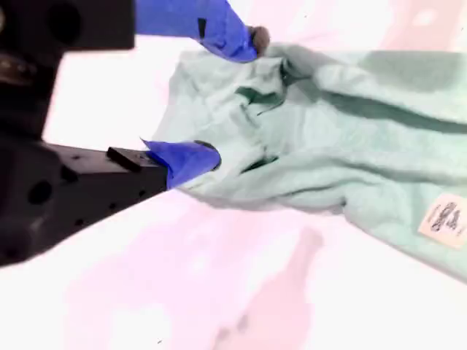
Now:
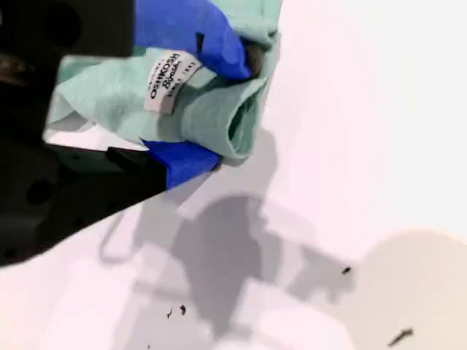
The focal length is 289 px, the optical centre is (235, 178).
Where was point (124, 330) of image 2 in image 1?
out of view
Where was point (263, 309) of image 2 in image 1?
out of view
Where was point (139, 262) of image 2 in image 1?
[388, 306]
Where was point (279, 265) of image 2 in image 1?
out of view
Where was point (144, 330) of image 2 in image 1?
out of view
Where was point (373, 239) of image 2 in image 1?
out of view
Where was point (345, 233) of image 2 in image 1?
out of view
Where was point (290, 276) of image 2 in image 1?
out of view
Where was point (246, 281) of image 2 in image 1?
out of view
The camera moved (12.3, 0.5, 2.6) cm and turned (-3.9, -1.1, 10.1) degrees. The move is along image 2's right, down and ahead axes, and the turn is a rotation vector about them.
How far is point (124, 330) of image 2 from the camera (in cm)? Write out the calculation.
Match in image 1: out of view, so can't triangulate
Depth ~ 11.9 cm
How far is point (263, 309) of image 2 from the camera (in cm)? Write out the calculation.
Match in image 1: out of view, so can't triangulate
Depth ~ 8.1 cm
